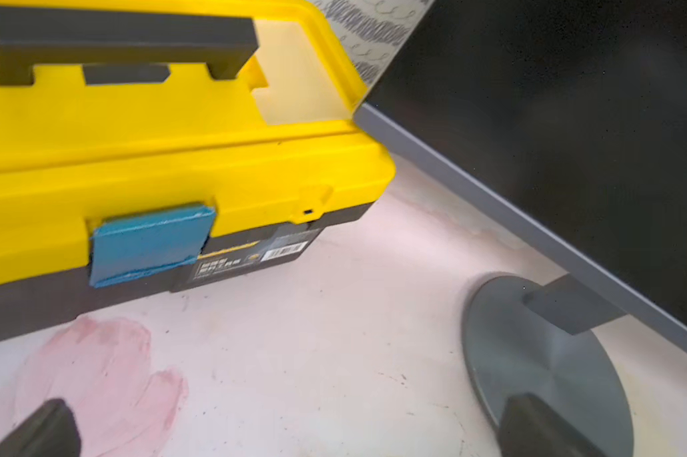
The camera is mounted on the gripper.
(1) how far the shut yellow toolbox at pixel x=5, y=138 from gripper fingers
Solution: Around 18.4 centimetres
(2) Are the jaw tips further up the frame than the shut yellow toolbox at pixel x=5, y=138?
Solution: No
